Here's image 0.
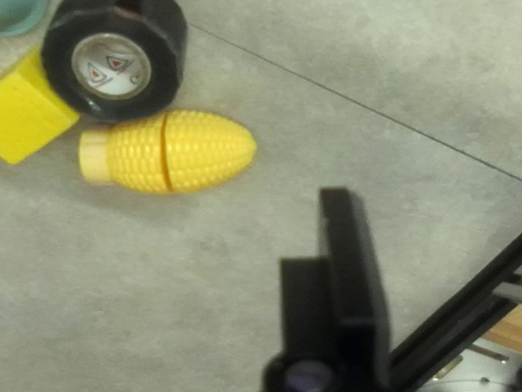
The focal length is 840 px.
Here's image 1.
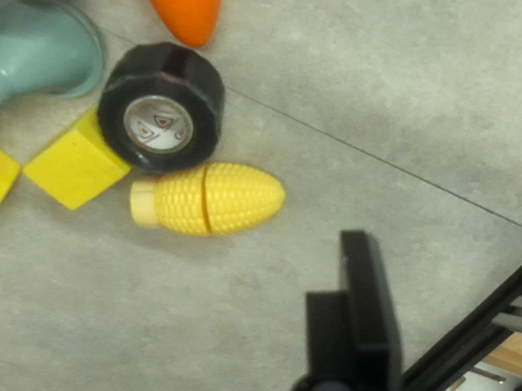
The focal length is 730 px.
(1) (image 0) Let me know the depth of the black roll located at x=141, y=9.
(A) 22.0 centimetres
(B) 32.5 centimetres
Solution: (B)
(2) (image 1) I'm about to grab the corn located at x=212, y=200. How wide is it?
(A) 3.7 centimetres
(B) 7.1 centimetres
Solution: (A)
